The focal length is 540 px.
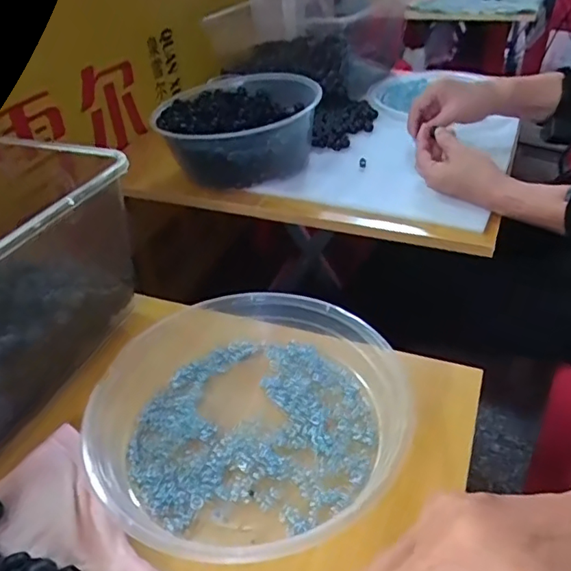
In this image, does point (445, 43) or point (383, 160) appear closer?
point (383, 160)

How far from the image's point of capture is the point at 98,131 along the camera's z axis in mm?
819

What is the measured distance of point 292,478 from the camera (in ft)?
1.101

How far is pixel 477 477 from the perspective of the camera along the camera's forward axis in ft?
2.959

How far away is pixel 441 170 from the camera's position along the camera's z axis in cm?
65.8

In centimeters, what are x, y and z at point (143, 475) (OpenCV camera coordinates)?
(-9.0, 12.1, 34.3)

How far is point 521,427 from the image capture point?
1.006m

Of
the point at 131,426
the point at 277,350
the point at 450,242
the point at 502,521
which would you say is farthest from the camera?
the point at 450,242

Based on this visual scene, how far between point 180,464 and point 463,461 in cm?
18.7

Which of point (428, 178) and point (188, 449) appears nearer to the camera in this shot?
point (188, 449)

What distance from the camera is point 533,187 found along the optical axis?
59.1cm

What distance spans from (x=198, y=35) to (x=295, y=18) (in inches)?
8.29

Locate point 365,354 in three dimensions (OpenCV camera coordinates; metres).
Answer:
(0.058, 0.050, 0.392)

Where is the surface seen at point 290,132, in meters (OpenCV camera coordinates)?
(0.007, -0.198, 0.700)

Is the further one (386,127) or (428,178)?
(386,127)

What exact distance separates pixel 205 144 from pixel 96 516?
1.536ft

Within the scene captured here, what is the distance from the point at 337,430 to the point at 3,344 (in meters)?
0.225

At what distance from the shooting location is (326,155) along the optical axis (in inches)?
30.87

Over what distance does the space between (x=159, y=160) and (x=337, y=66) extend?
33.8 cm

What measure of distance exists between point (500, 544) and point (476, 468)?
853 millimetres

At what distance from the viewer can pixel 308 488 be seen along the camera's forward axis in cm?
33.0

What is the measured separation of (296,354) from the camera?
418 millimetres

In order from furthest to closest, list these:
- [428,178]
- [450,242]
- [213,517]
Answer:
1. [428,178]
2. [450,242]
3. [213,517]
